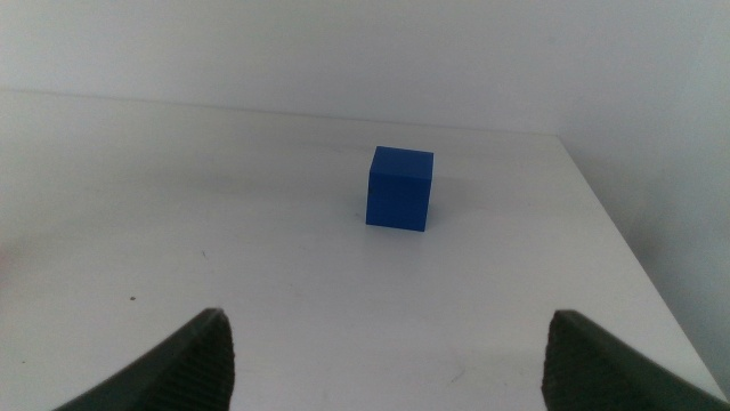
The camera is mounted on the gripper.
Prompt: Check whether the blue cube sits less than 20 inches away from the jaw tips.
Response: Yes

